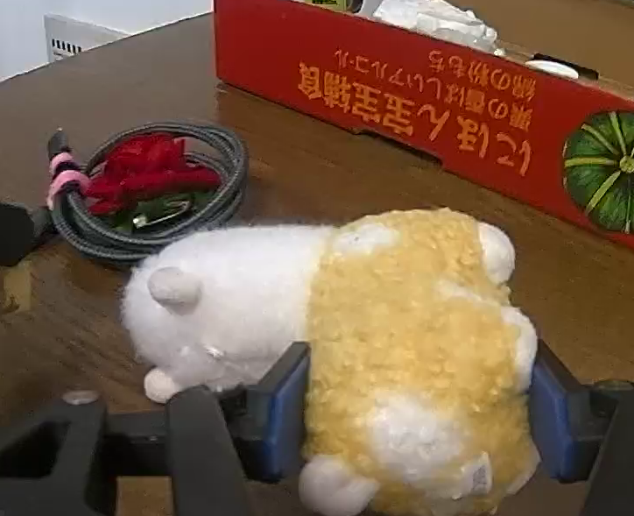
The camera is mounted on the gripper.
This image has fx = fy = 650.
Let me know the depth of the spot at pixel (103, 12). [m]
1.067 m
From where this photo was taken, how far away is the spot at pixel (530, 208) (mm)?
297 mm
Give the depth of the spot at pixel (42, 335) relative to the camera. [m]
0.227 m
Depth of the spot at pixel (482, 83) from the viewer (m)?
0.283 m
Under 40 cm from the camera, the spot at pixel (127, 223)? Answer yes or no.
yes
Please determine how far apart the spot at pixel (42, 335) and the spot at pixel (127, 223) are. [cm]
6.1 cm
